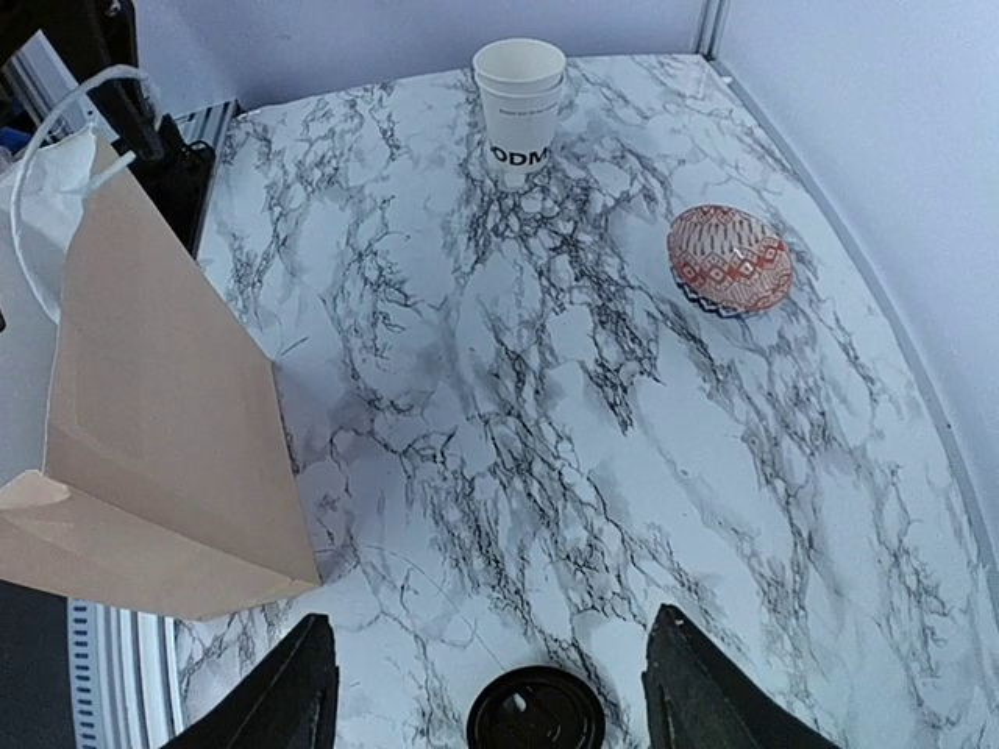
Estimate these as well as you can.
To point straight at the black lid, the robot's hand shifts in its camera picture down.
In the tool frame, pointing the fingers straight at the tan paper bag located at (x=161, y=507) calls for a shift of 0.134 m to the left and 0.045 m down.
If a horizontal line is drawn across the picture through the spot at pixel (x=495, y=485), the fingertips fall below it.
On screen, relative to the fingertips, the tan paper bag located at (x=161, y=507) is higher.
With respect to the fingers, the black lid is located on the right.
